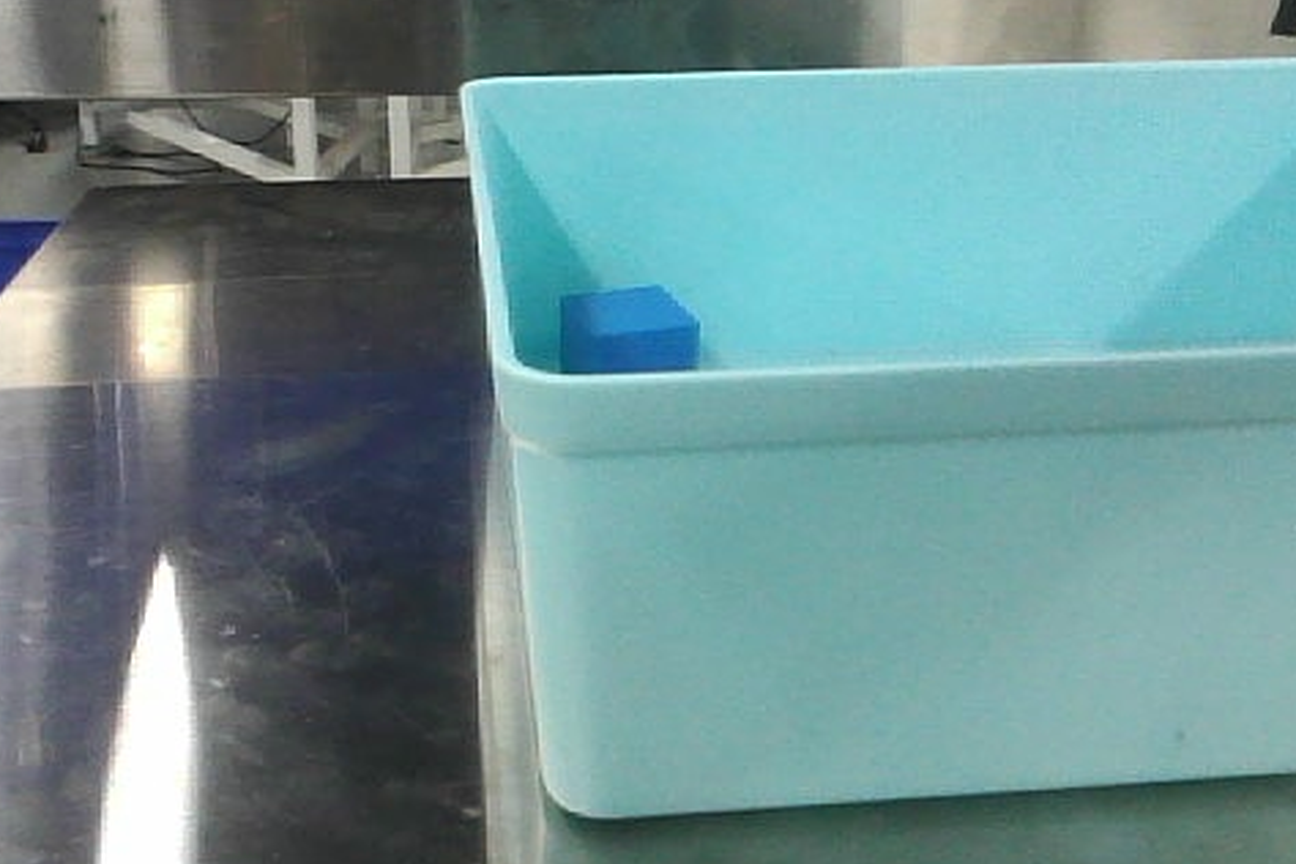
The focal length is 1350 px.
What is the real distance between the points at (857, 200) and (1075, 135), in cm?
7.9
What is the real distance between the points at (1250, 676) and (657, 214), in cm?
24.5
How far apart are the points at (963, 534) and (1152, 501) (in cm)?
3.6
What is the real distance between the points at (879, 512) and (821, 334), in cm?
23.9
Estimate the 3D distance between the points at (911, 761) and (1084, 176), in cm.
27.0
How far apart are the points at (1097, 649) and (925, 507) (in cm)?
5.2
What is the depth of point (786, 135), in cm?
45.1
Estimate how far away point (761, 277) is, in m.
0.47
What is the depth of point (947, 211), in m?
0.46
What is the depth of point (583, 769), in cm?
26.2
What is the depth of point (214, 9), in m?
0.65
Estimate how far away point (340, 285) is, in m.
0.70
